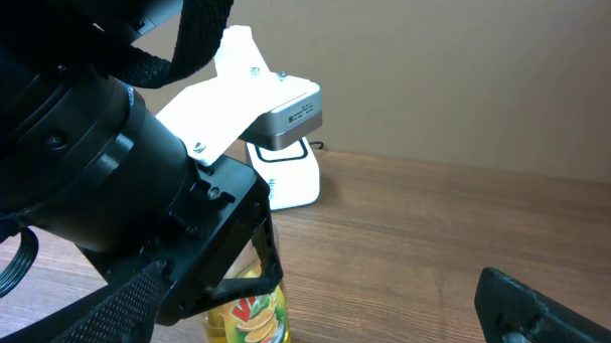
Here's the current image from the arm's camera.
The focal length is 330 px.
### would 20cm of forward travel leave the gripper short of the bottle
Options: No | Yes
No

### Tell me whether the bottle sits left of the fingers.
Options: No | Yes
Yes

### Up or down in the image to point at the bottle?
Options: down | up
down

